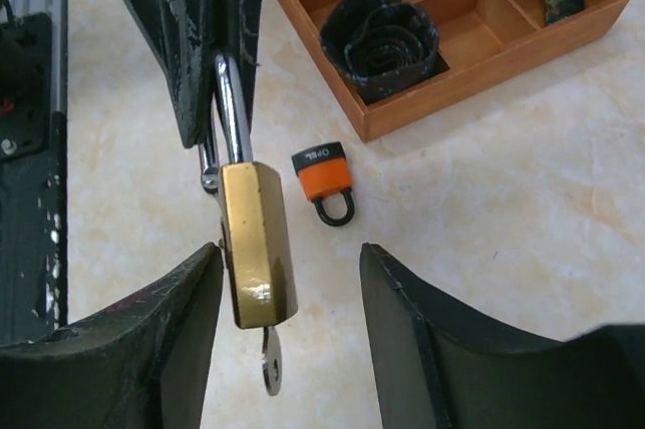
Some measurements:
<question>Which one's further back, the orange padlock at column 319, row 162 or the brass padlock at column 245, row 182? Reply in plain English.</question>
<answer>The orange padlock is the more distant one.</answer>
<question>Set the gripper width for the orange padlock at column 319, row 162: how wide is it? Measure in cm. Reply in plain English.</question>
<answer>Something like 4.1 centimeters.</answer>
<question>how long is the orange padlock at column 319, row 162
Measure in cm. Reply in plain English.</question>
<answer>7.2 centimeters end to end.</answer>
